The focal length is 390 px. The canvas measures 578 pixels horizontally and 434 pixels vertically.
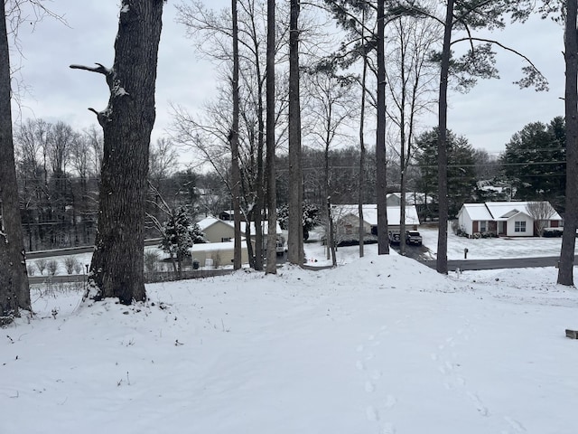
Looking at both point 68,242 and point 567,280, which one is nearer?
point 567,280

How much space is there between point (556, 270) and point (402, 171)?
8963 mm

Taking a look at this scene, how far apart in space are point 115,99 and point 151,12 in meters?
1.34

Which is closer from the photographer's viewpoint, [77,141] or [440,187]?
[440,187]

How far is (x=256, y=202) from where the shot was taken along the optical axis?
17234mm

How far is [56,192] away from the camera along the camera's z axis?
42.5 metres

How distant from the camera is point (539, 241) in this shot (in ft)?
117

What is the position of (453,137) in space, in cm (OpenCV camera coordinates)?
(1831, -878, 4294)

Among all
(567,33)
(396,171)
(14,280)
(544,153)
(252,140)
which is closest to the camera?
(14,280)

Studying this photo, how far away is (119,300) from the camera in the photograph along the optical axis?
5074 mm

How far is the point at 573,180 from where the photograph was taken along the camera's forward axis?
11867mm

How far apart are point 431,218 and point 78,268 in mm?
39103

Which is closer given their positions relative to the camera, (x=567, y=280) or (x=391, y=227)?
(x=567, y=280)

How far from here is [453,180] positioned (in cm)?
4434

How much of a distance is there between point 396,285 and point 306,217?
95.1 ft

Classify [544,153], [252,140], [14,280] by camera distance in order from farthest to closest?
1. [544,153]
2. [252,140]
3. [14,280]

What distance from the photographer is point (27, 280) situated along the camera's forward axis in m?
5.44

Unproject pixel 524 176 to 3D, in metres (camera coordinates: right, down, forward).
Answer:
(25.00, -4.27, 41.06)

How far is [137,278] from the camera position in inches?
208

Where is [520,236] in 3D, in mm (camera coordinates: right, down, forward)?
(23658, 1983, 39469)

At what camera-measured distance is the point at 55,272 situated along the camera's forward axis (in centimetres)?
2594

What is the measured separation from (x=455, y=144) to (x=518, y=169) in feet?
23.0

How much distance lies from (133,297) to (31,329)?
118 cm
